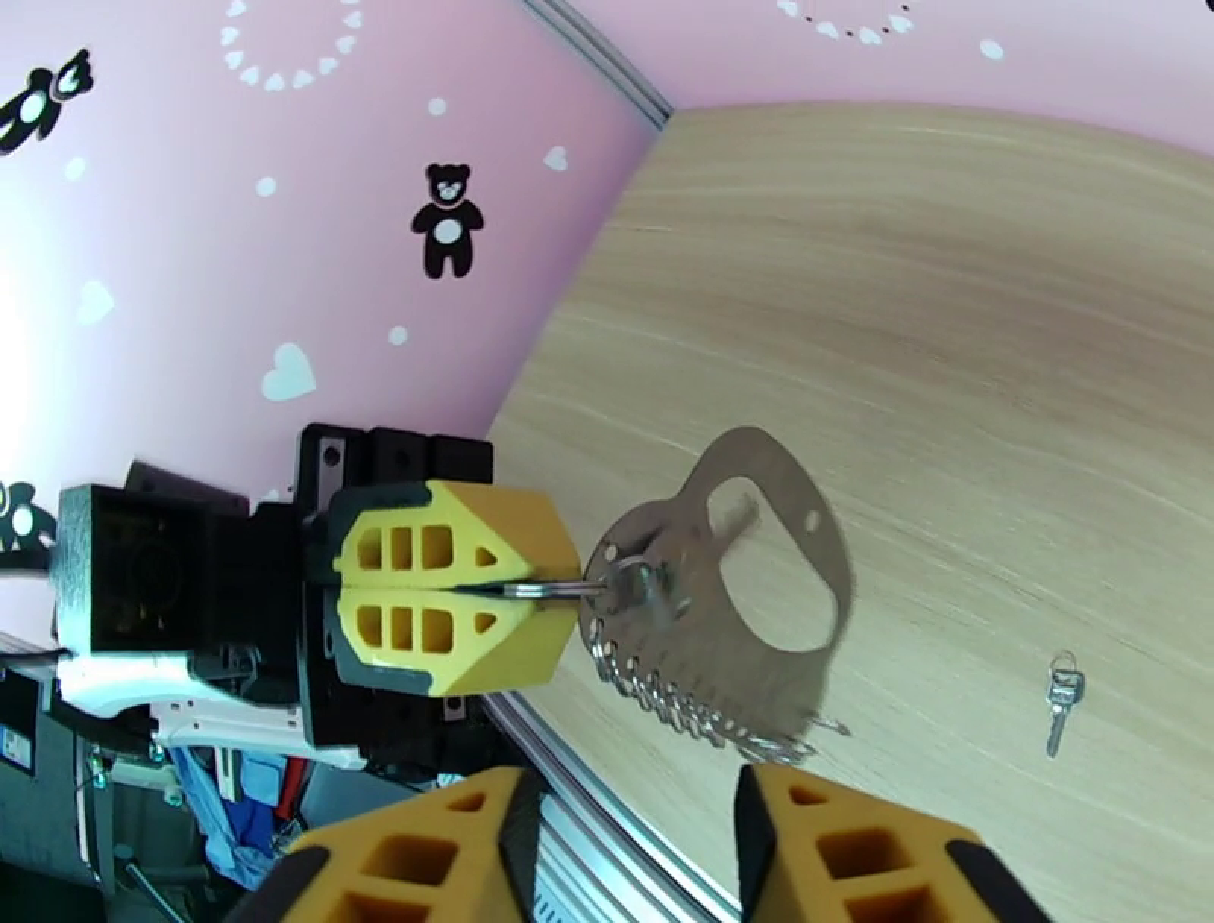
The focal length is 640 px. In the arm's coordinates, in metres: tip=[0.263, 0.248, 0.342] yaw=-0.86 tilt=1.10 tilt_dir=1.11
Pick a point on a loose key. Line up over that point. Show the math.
Loose key: pixel (1061, 702)
Spot straight below the gripper: (961, 758)
Error right in the image ≈ 0.069 m
Error up in the image ≈ 0.019 m
Image right, in the arm's axes = (cos(yaw), sin(yaw)) = (cos(-0.86), sin(-0.86)) = (0.652, -0.758)
Image up, in the arm's axes = (-sin(yaw), cos(yaw)) = (0.758, 0.652)
Move = error right · image right + error up · image up = 0.069 · (0.652, -0.758) + 0.019 · (0.758, 0.652) = (0.059, -0.040) m
New position = tip + move = (0.263, 0.248) + (0.059, -0.040) = (0.322, 0.208) m
Length of the move = √(0.059² + (-0.040)²) = 0.071 m
Lined up already (within 0.02 m)? 0.071 ≥ 0.02, so no
